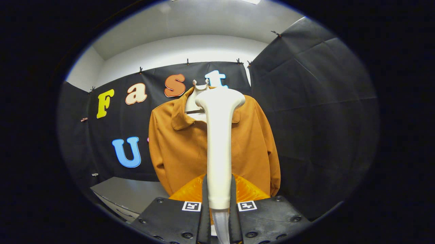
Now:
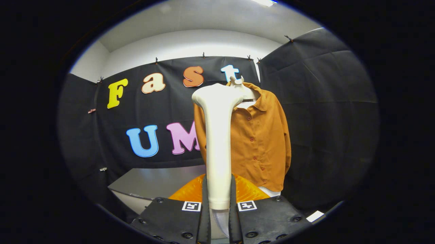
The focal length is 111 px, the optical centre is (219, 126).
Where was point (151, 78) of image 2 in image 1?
[134, 89]
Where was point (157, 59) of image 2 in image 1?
[141, 69]
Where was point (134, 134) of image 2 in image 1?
[119, 145]
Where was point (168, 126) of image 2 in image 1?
[148, 139]
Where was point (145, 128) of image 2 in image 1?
[128, 140]
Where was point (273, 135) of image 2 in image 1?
[251, 154]
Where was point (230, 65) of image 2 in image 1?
[216, 71]
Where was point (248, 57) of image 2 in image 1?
[238, 60]
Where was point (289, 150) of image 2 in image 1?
[277, 171]
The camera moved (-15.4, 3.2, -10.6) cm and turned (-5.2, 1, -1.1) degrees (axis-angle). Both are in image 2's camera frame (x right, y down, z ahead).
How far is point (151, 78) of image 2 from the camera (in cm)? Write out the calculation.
In image 1: (134, 89)
Lens distortion: too large to triangulate
Depth ≈ 81.4 cm
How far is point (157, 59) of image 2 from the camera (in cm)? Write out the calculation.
In image 1: (141, 69)
Lens distortion: too large to triangulate
Depth ≈ 82.4 cm
